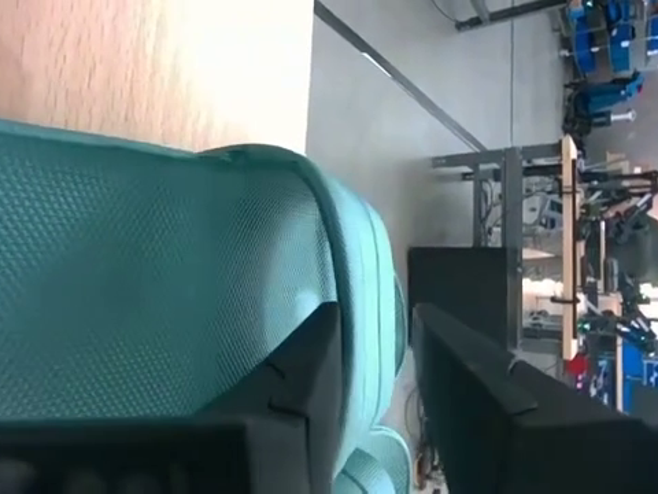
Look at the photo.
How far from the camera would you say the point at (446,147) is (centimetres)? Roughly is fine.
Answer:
The camera is separated from the point at (446,147) by 296 centimetres.
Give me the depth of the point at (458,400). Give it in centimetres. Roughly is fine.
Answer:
The camera sees the point at (458,400) at a depth of 8 centimetres.
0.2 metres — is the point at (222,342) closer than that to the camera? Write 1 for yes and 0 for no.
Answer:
1
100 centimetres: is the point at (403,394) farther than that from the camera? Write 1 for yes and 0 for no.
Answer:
1
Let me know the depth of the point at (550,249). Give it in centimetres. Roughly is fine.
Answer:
In camera coordinates, the point at (550,249) has a depth of 267 centimetres.
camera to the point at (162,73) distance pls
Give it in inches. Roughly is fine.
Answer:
The z-distance from the camera to the point at (162,73) is 6 inches.
